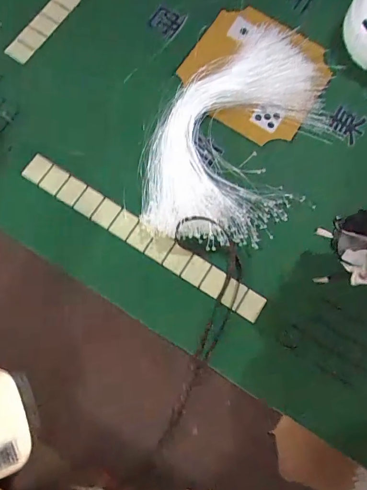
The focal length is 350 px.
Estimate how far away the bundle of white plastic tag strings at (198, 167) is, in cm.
54.7
